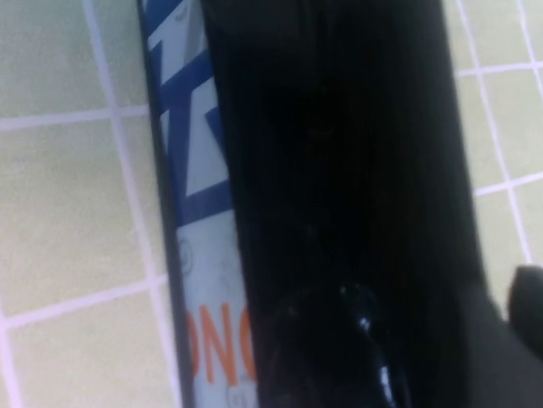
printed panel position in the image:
<201, 200>
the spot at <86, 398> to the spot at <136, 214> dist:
4.8 cm
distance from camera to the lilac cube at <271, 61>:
not in the image
